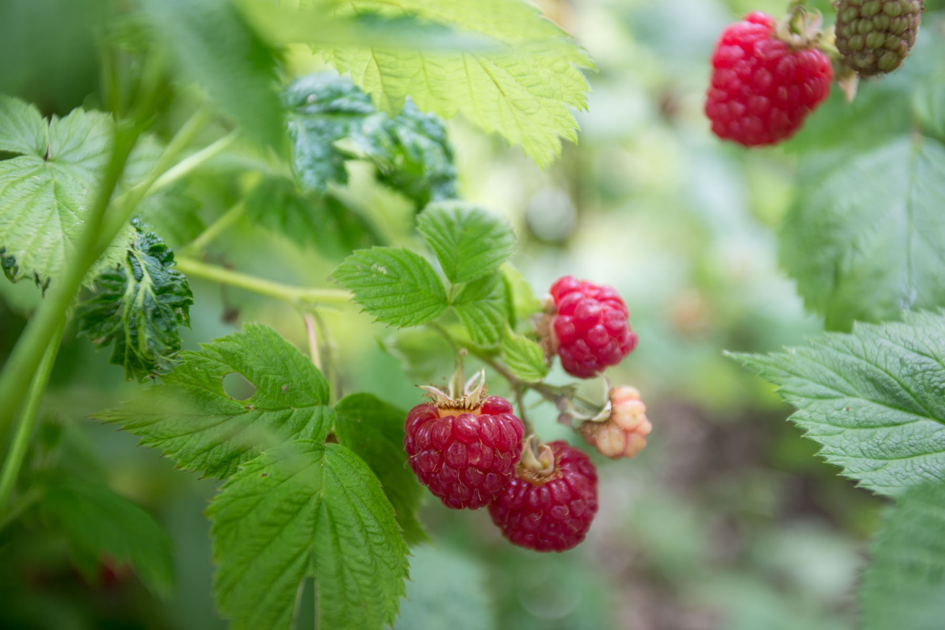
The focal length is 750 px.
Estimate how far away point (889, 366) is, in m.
0.109
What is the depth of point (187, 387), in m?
0.101
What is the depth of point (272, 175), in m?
0.144
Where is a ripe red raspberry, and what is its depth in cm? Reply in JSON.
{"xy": [763, 83], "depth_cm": 12.8}
